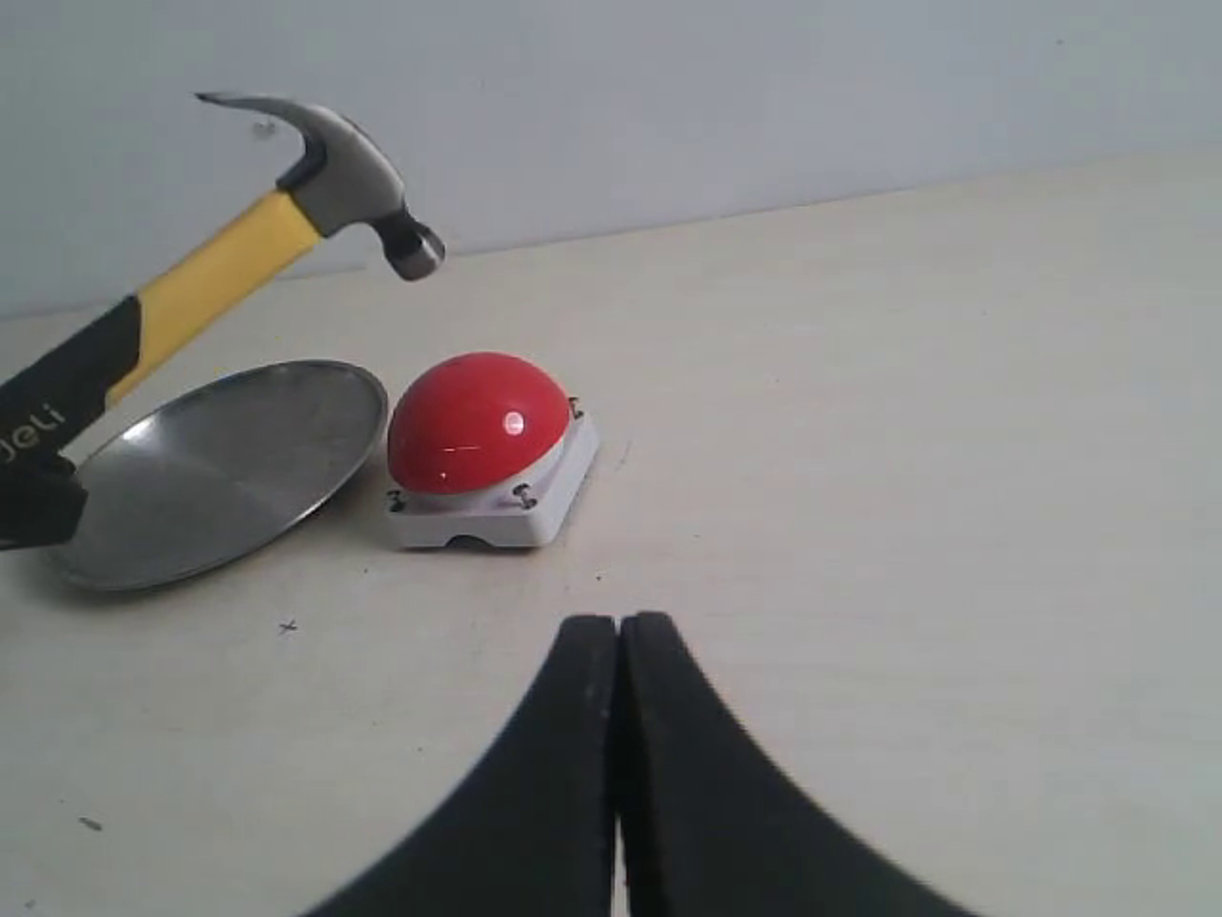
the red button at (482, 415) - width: 8.7 centimeters
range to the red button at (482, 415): 43.7 centimeters
